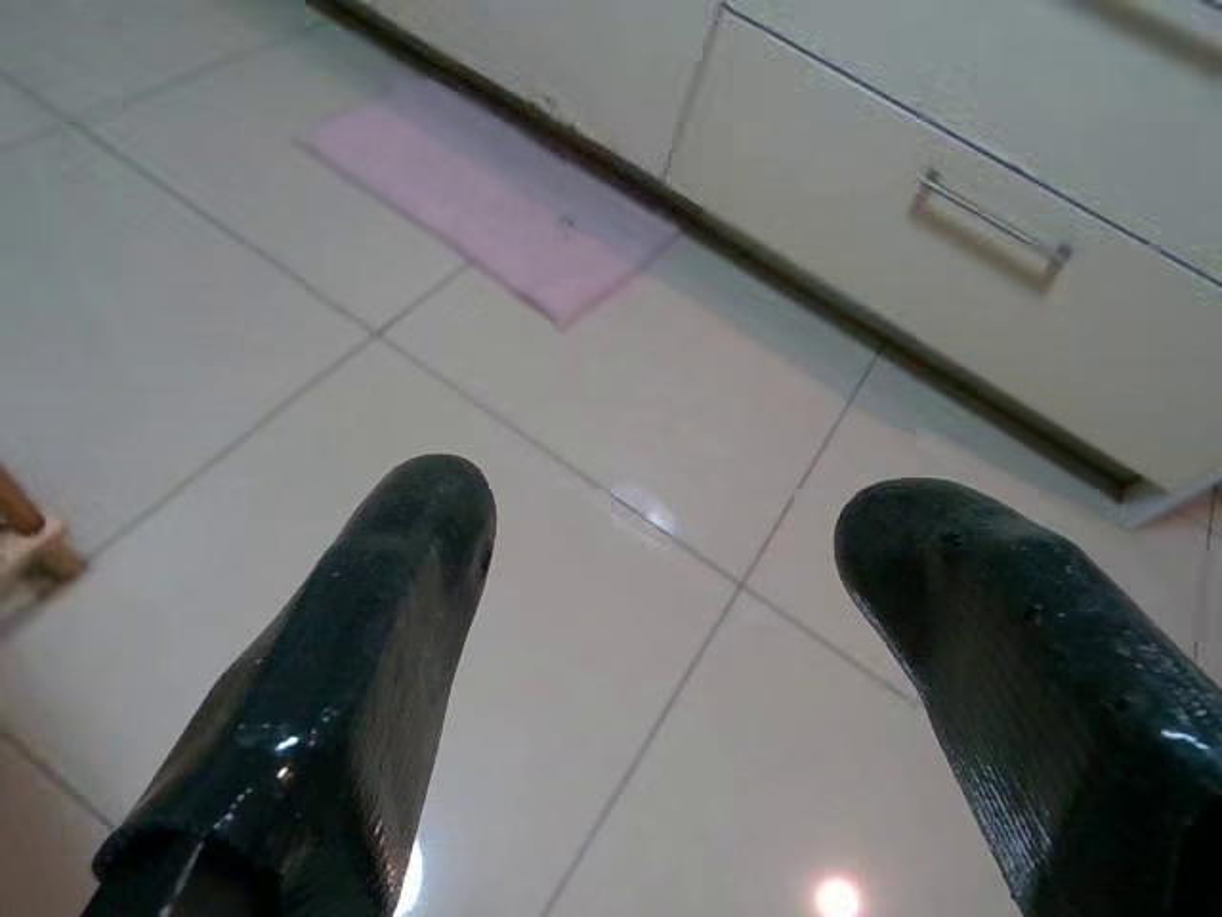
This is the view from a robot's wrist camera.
Could you tell me how long the pink mat at x=485, y=203 is in the real world (mm)? A rough figure will do. Reply in plain English.
around 424 mm
How far away does the pink mat at x=485, y=203 sit from the point where this was shot (mm)? A rough figure will do. Reply in plain English.
That's 982 mm.
